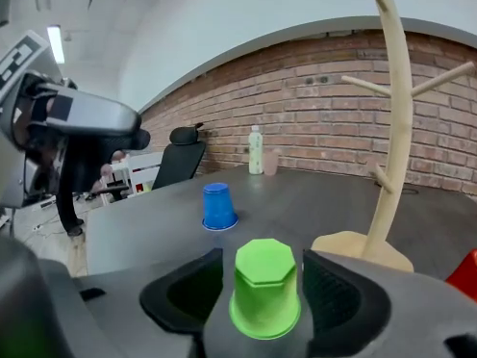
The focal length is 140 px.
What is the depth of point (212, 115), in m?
1.006
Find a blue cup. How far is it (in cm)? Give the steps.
Position in the image: (218, 215)
Edge pixels: (204, 206), (232, 206)
Span in pixels = 232 − 204 = 28 px
True span ≈ 5.3 cm
Distance = focal length × true span ÷ span in pixels = 140 × 5.3 ÷ 28 = 26.5 cm
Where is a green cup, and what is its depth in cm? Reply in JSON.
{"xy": [263, 306], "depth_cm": 8.7}
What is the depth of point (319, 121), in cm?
63.3
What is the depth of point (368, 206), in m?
0.329
